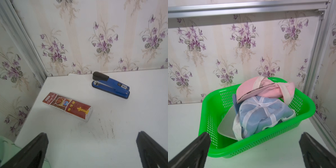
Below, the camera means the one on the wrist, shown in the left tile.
Query: Would the gripper have to move left or right to meet the long red card box near (x=67, y=107)? Use a full sentence.
Result: Horizontally, the long red card box near (x=67, y=107) is offset from the gripper to the left.
Query: how much further does the gripper need to advance to be level with the long red card box near (x=67, y=107)
In meters, please. Roughly is fine. Use a full sentence.
Result: Along the gripper's pointing direction, the long red card box near (x=67, y=107) lies ahead of the fingertips by 0.20m.
